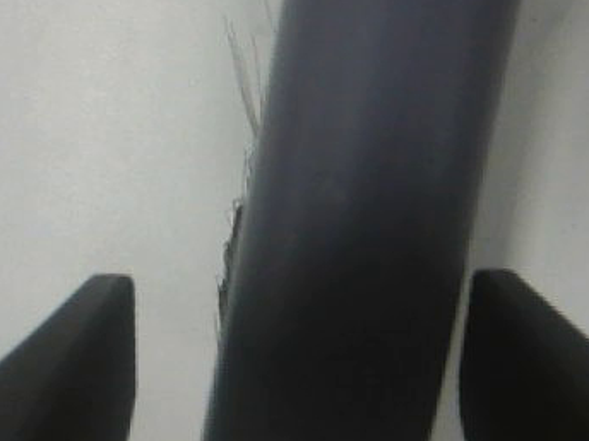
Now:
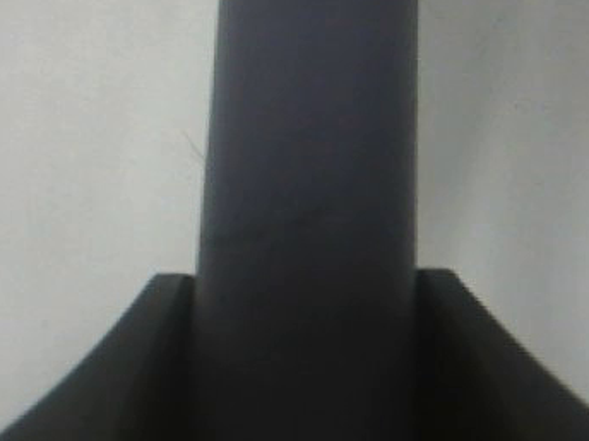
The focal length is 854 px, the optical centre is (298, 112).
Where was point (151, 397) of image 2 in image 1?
on the gripper
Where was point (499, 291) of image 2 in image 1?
out of view
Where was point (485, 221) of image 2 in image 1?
hidden
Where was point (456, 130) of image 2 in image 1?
hidden
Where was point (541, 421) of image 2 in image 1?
on the gripper
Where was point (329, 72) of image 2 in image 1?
moved
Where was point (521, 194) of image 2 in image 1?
out of view
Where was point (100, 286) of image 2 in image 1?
out of view
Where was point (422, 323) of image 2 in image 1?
on the gripper
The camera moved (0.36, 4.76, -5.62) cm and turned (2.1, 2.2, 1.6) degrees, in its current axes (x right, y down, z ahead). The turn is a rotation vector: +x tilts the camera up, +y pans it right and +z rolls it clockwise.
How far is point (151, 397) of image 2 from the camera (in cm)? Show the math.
Match in image 1: it moves with the camera, so can't triangulate
Estimated depth: about 8.6 cm
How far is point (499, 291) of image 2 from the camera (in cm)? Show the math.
Match in image 1: out of view, so can't triangulate
Estimated depth: about 27.3 cm
